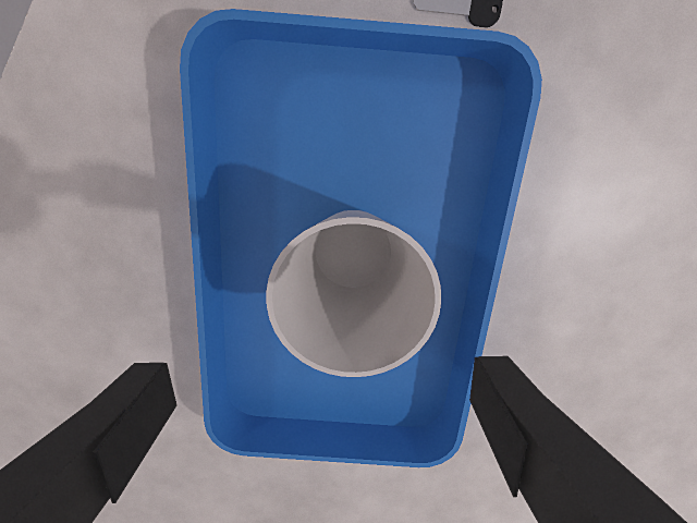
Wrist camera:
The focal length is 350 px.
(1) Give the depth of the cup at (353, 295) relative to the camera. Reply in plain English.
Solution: I'd estimate 25.4 cm.
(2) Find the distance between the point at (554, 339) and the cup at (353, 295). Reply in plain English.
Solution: About 16.9 cm.
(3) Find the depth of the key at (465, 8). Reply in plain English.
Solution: It's 21.0 cm away.
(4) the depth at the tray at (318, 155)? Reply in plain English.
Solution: Looks like 23.8 cm.
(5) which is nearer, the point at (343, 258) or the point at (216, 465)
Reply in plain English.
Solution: Closer: the point at (343, 258)
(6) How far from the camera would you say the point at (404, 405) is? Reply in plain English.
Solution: The point at (404, 405) sits about 30.2 cm away.
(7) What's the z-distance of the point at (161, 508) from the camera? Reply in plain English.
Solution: It's roughly 34.9 cm from the lens.
